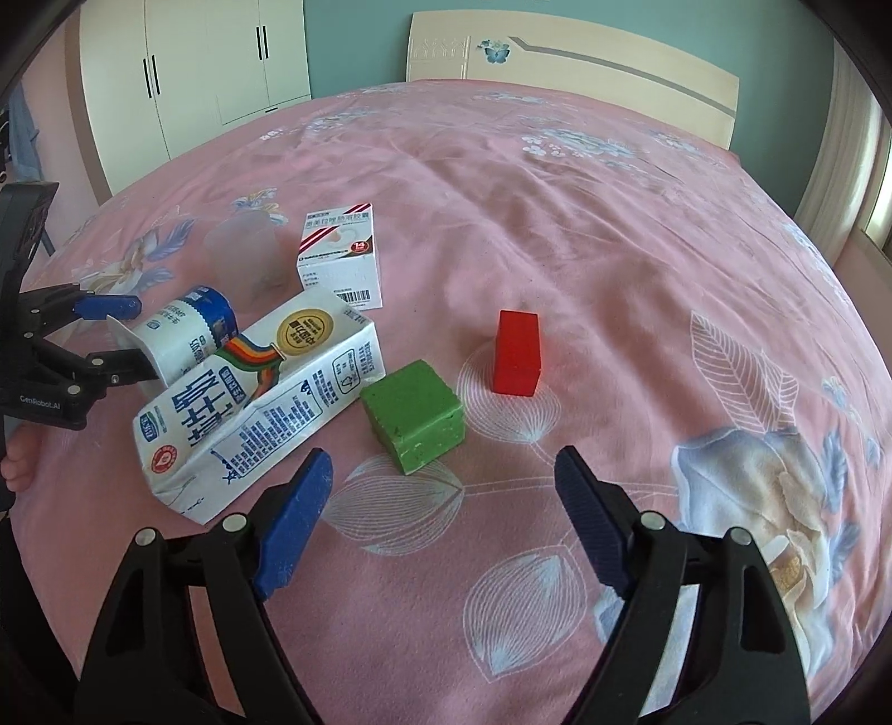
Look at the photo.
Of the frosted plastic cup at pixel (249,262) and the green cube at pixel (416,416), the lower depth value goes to the green cube.
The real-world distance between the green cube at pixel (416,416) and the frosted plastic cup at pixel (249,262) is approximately 6 in.
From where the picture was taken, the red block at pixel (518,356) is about 6 in away.
